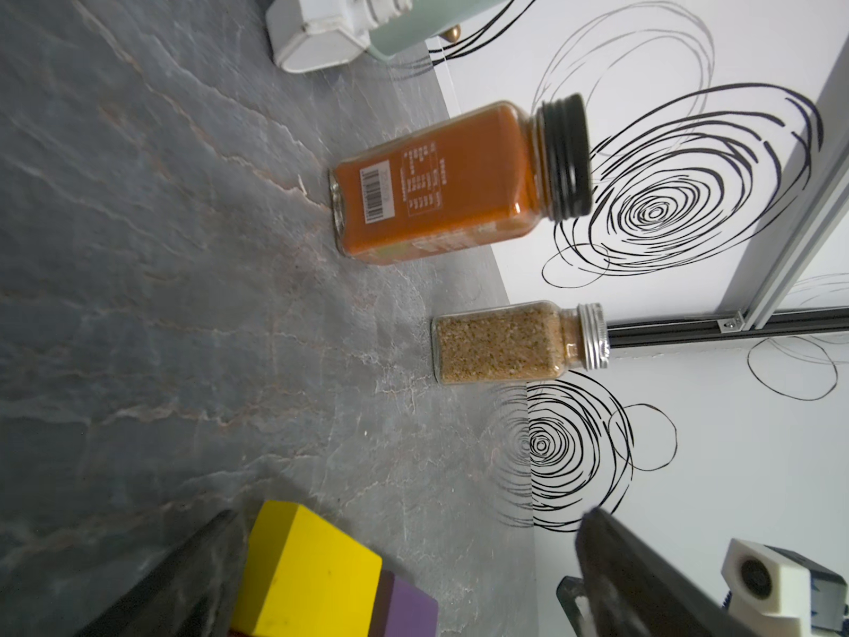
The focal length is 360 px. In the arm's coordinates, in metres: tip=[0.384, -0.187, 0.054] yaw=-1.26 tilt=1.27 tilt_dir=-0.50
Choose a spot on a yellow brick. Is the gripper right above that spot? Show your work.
Yellow brick: pixel (305, 573)
Spot straight below the gripper: (303, 511)
Gap right in the picture ≈ 0.003 m
Gap up in the picture ≈ -0.017 m
Picture right, in the arm's axes = (cos(yaw), sin(yaw)) = (cos(-1.26), sin(-1.26)) = (0.306, -0.952)
Picture up, in the arm's axes = (-sin(yaw), cos(yaw)) = (0.952, 0.306)
Move = gap right · picture right + gap up · picture up = 0.003 · (0.306, -0.952) + (-0.017) · (0.952, 0.306) = (-0.015, -0.008) m
Goal = tip + move = (0.384, -0.187) + (-0.015, -0.008) = (0.369, -0.195) m
Length of the move = √((-0.015)² + (-0.008)²) = 0.017 m
Lined up (within 0.02 m)? 0.017 < 0.02, so yes
